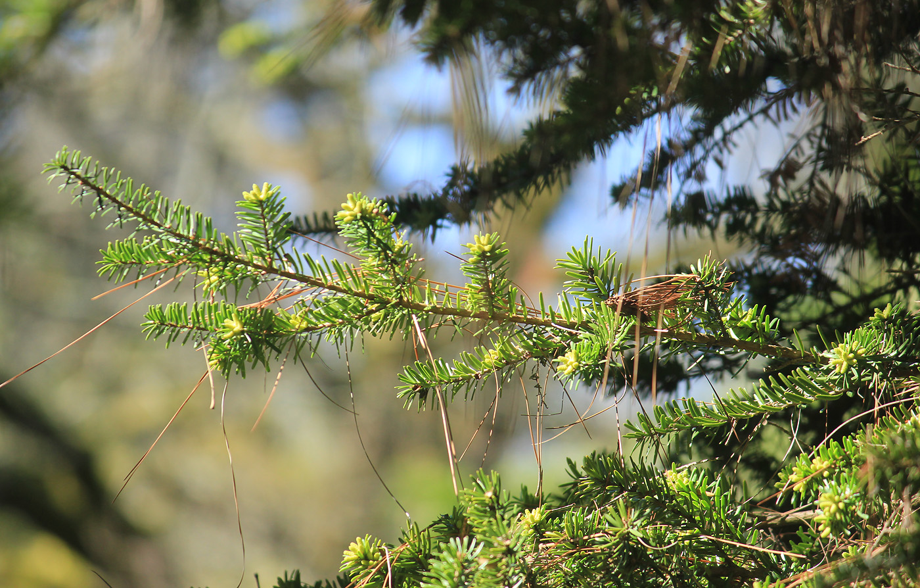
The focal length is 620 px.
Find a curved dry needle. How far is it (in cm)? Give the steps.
Pixel: (443, 413)
Edge pixels: (414, 314), (458, 494)
Apparent size = √((458 − 414)² + (494 − 314)²) = 185 px
Actual size ≈ 11.0 cm
Distance from the camera = focal length × actual size ÷ apparent size = 620 × 11.0 ÷ 185 = 36.9 cm
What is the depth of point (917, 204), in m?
0.505
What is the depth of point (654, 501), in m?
0.367
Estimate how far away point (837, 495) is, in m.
0.306
